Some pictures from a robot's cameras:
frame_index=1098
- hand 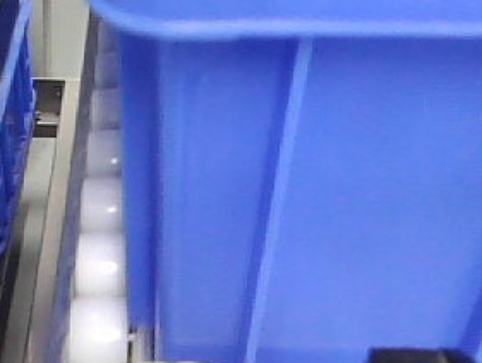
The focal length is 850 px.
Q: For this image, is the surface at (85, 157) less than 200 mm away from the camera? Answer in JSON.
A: {"answer": false}
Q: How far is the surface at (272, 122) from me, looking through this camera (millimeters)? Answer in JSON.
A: {"answer_mm": 203}
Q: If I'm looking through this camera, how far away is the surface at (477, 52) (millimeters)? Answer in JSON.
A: {"answer_mm": 192}
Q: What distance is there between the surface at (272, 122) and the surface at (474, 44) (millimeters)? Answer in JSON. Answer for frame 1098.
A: {"answer_mm": 48}
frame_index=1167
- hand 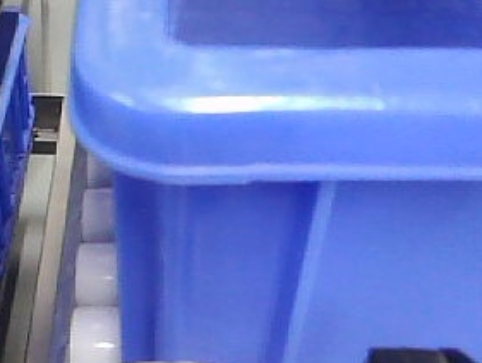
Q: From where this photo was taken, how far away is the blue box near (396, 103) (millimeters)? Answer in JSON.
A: {"answer_mm": 142}
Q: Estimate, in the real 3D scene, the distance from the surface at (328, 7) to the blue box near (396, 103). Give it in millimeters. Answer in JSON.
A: {"answer_mm": 373}
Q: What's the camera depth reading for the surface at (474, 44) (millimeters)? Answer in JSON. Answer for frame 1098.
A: {"answer_mm": 191}
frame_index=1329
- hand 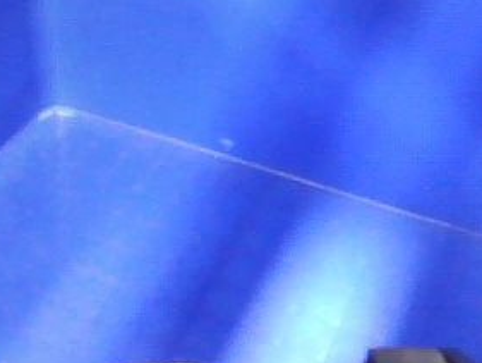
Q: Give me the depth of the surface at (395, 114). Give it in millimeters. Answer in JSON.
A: {"answer_mm": 433}
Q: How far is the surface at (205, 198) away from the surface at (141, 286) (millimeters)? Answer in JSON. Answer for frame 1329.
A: {"answer_mm": 70}
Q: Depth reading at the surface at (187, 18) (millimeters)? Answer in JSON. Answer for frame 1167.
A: {"answer_mm": 484}
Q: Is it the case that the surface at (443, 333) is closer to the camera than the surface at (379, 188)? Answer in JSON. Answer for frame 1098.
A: {"answer": false}
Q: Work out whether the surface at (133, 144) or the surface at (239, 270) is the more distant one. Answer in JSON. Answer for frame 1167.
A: {"answer": "surface at (239, 270)"}
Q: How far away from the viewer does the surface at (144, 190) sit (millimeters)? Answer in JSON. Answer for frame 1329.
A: {"answer_mm": 465}
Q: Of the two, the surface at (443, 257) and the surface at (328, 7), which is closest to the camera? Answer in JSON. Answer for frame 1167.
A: {"answer": "surface at (443, 257)"}
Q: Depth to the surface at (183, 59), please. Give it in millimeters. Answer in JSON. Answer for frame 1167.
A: {"answer_mm": 147}
